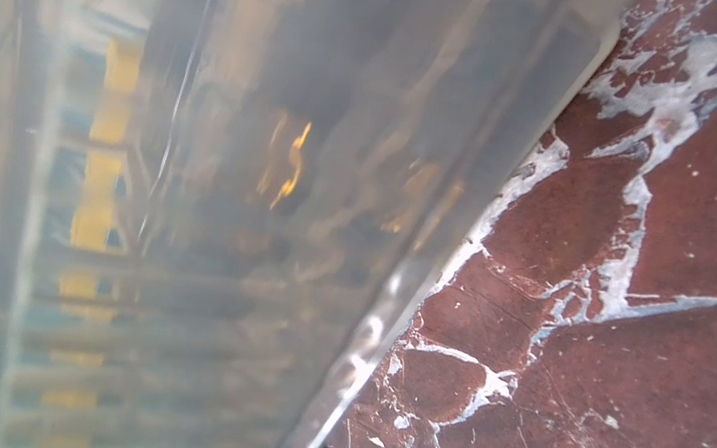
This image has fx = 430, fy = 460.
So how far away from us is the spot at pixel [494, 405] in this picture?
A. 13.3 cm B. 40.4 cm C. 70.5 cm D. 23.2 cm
D
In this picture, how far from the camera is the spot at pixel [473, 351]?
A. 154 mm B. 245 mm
B
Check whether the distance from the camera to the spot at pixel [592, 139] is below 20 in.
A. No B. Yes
B
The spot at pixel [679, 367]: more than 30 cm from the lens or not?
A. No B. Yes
A
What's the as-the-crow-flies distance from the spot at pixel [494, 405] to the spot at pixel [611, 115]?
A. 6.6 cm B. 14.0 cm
B
